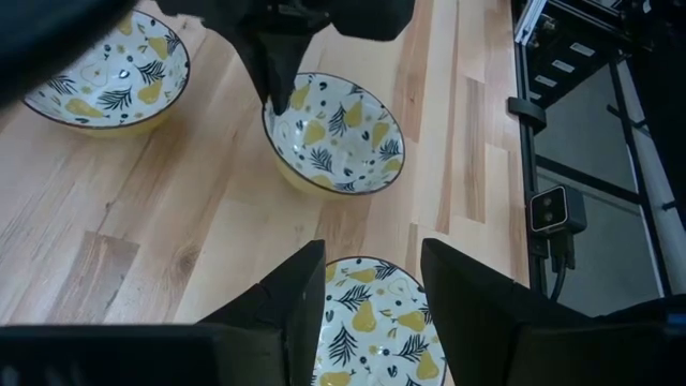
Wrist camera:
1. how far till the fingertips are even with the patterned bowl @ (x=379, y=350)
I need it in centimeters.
Approximately 12.2 cm.
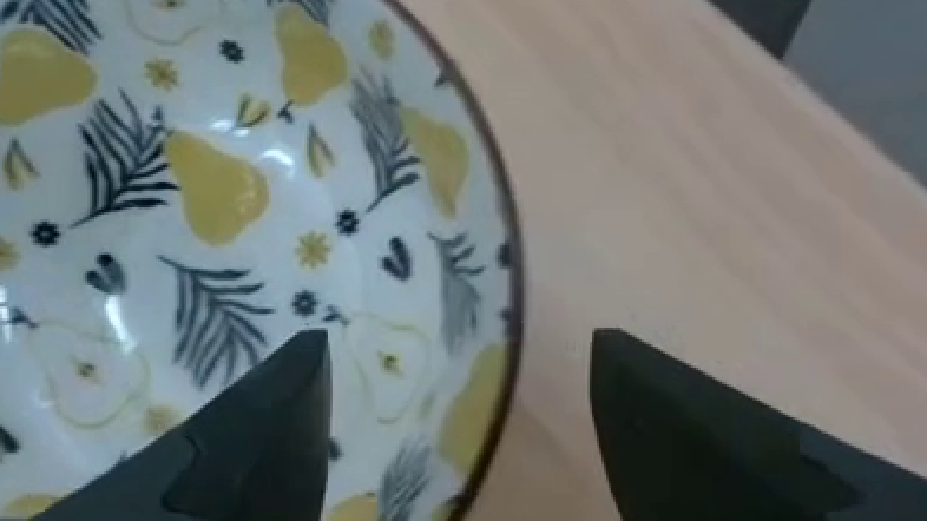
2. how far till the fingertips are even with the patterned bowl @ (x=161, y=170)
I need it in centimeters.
Approximately 6.0 cm.
